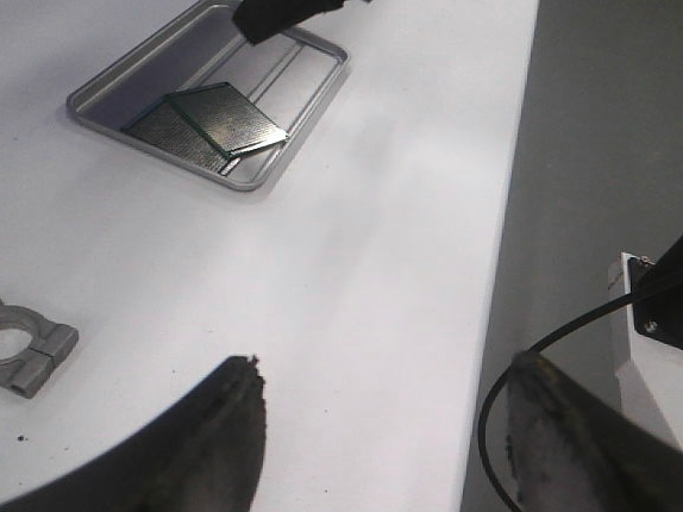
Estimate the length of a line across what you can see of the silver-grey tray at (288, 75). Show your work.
Physical size ≈ 14.9 cm
Opposite edges: (133, 50), (308, 129)
Apparent size = sqrt((308 - 133)^2 + (129 - 50)^2) = 192 px
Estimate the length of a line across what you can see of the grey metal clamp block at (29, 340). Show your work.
Physical size ≈ 4.0 cm
Opposite edges: (9, 389), (41, 314)
Apparent size = sqrt((41 - 9)^2 + (389 - 314)^2) = 82 px
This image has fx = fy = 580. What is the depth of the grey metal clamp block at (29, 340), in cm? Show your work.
Depth = focal length * physical size / apparent size = 580 * 4.0 / 82 = 28.3 cm
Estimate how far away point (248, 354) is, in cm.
33.2
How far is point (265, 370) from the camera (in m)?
0.328
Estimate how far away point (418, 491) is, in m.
0.309
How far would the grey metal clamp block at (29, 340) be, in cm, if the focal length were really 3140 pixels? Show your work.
Depth = focal length * physical size / apparent size = 3140 * 4.0 / 82 = 153.2 cm
